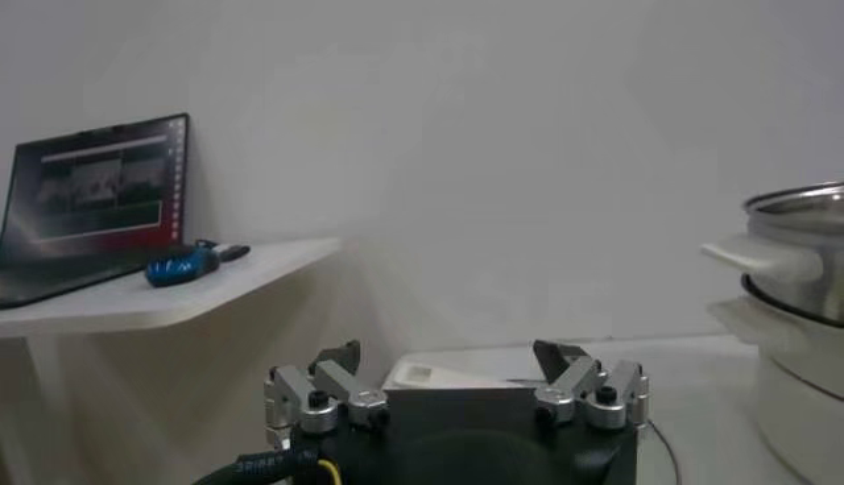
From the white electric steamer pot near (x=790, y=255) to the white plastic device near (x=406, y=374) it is 49 centimetres.
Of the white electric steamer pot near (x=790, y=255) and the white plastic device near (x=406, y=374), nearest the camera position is the white electric steamer pot.
